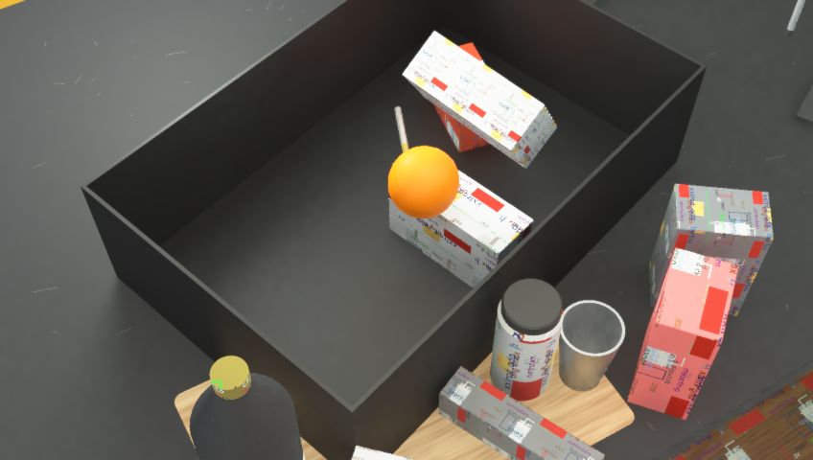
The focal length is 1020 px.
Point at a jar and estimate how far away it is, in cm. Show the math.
Pixel: (526, 338)
Endpoints: (494, 333), (556, 345)
Size in the image = √((556 − 494)² + (345 − 333)²) = 63 px
Actual size ≈ 6.3 cm
Depth = focal length × actual size ÷ size in the image = 1020 × 6.3 ÷ 63 = 102.0 cm
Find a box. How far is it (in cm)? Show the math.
Pixel: (684, 333)
Endpoints: (650, 323), (720, 345)
Size in the image = √((720 − 650)² + (345 − 323)²) = 73 px
Actual size ≈ 6.9 cm
Depth = focal length × actual size ÷ size in the image = 1020 × 6.9 ÷ 73 = 96.4 cm
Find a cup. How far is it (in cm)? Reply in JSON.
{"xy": [591, 336], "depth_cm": 112.3}
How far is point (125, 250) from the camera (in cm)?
112.1
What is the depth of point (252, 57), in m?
1.450
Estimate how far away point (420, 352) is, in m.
0.974
